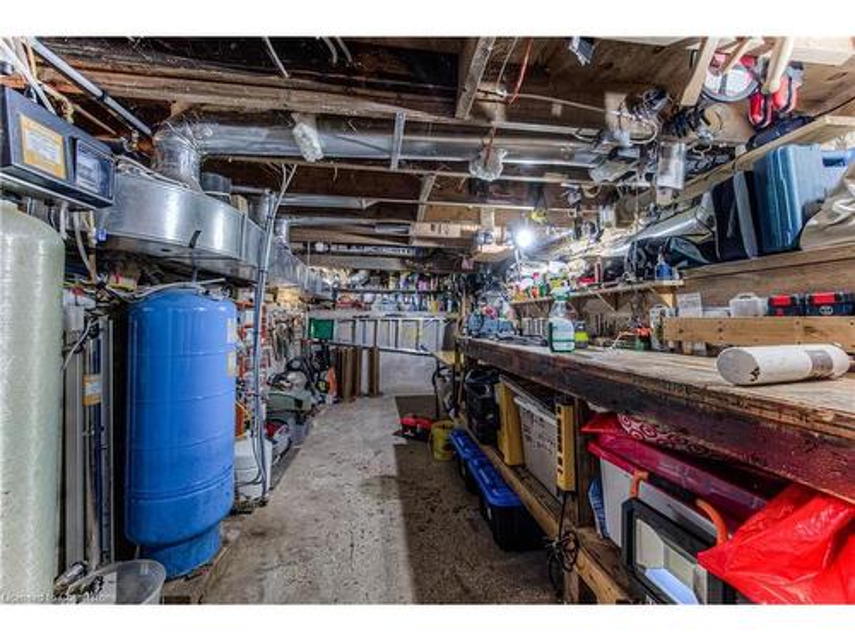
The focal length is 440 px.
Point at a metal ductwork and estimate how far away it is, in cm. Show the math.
Pixel: (339, 142)
Opposite edges: (154, 139), (599, 156)
Span in the image = √((599 − 154)² + (156 − 139)²) = 445 px
Real span ≈ 217.1 cm
Depth = focal length × real span / span in the image = 440 × 217.1 / 445 = 214.7 cm
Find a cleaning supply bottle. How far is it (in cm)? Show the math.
Pixel: (561, 327)
Opposite edges: (560, 294), (563, 352)
Span in the image = √((563 − 560)² + (352 − 294)²) = 58 px
Real span ≈ 27.3 cm
Depth = focal length × real span / span in the image = 440 × 27.3 / 58 = 207.1 cm
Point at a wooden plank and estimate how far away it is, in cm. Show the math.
Pixel: (590, 542)
Opposite edges: (476, 441), (631, 600)
Span in the image = √((631 − 476)² + (600 − 441)²) = 222 px
Real span ≈ 90.5 cm
Depth = focal length × real span / span in the image = 440 × 90.5 / 222 = 179.4 cm
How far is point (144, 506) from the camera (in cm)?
217.3
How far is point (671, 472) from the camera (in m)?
1.481
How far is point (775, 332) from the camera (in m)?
1.762
